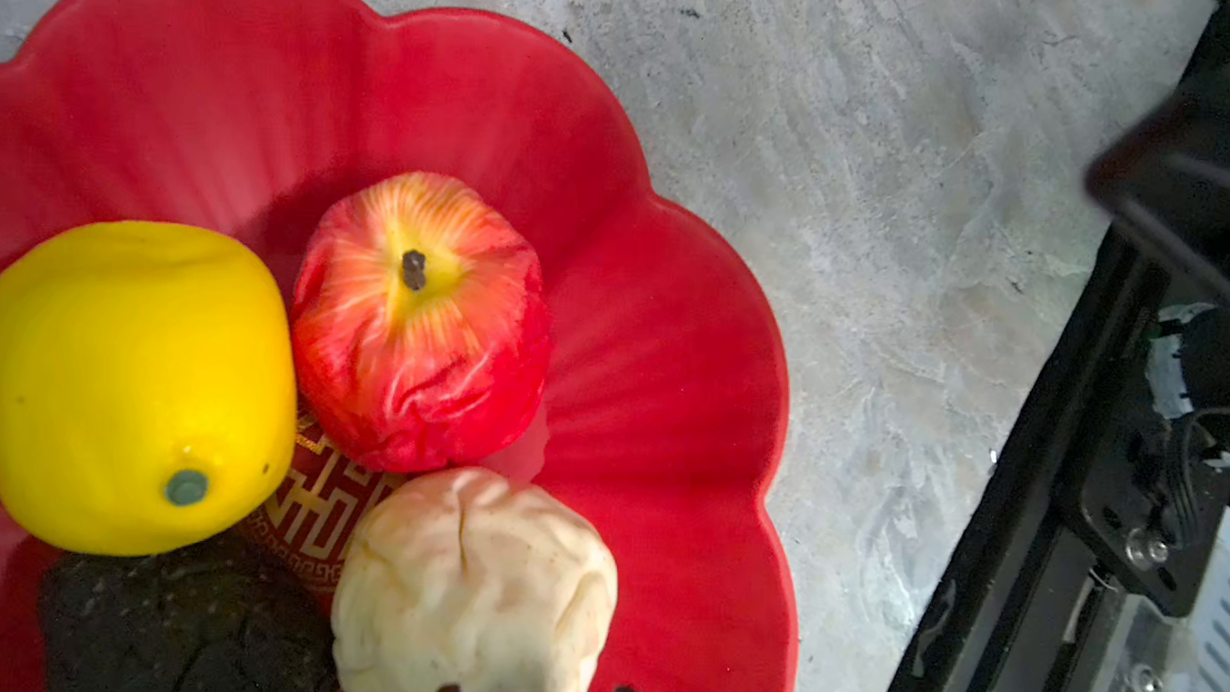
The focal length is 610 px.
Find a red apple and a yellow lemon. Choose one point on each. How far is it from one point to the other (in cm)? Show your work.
Red apple: pixel (421, 321), depth ≈ 13.3 cm
Yellow lemon: pixel (142, 382), depth ≈ 10.9 cm
Gap across the image ≈ 4.7 cm
Depth gap = 13.3 − 10.9 = 2.4 cm
Distance = √(gap across the image² + depth gap²) = √(4.7² + 2.4²) = 5.3 cm
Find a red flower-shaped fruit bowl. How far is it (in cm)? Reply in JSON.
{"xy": [209, 94], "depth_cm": 16.9}
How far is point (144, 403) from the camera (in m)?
0.109
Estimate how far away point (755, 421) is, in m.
0.177
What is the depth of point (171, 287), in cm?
11.9
